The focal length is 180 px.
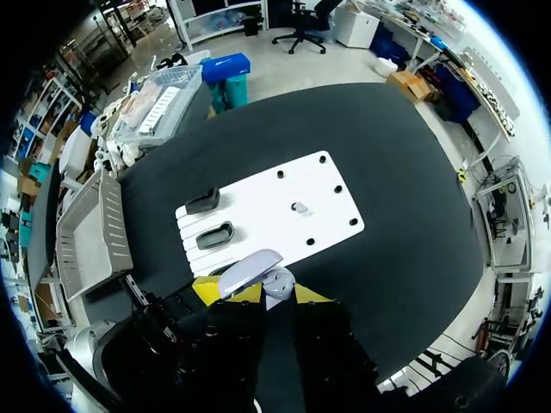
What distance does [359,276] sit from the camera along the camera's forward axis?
0.908 ft

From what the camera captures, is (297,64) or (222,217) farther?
(297,64)

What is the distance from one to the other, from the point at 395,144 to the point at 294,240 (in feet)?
1.05

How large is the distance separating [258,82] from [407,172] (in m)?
1.62

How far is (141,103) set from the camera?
53.3cm

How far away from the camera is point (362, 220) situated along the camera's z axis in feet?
0.95

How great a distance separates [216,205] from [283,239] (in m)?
0.12

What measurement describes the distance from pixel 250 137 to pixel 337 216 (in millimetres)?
222

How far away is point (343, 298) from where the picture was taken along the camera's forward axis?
270 millimetres

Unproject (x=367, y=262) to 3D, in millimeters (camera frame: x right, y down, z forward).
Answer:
(152, 81, 281)

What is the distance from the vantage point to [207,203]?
0.874ft

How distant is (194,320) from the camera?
262mm

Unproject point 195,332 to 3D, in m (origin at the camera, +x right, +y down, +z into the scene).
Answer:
(-0.153, 0.214, 0.257)

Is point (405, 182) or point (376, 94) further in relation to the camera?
point (376, 94)

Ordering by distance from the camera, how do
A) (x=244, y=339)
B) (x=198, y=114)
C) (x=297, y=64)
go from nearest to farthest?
(x=244, y=339), (x=198, y=114), (x=297, y=64)

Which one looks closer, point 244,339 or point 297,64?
point 244,339

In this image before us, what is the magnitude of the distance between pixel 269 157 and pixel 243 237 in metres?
0.15

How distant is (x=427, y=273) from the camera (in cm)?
27.3

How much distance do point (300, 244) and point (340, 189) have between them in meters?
0.12

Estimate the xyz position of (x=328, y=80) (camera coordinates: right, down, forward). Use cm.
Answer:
(47.5, -131.0, 134.6)

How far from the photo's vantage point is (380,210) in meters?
0.30

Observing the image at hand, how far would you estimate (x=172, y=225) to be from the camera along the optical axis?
297 mm

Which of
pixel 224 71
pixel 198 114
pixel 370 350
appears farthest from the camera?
pixel 224 71
